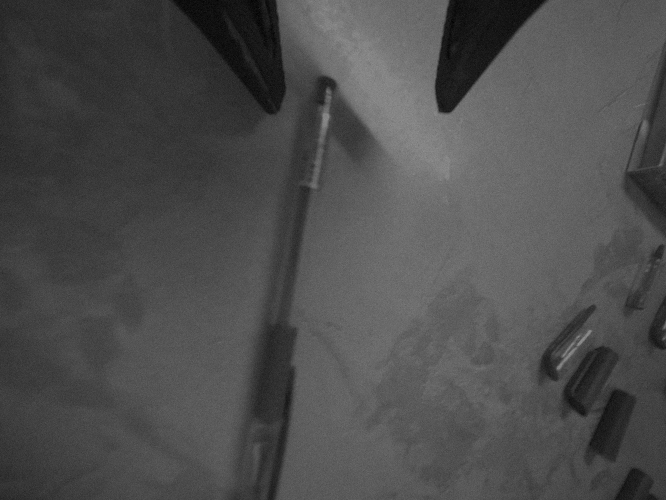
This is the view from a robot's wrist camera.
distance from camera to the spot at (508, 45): 135 millimetres
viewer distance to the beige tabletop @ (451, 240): 129 millimetres
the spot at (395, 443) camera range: 123 millimetres
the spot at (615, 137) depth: 163 millimetres
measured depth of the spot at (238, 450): 104 millimetres
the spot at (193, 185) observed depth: 98 millimetres
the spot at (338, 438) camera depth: 115 millimetres
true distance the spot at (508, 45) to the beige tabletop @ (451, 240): 98 millimetres
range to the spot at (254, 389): 105 millimetres
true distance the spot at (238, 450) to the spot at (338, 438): 38 millimetres
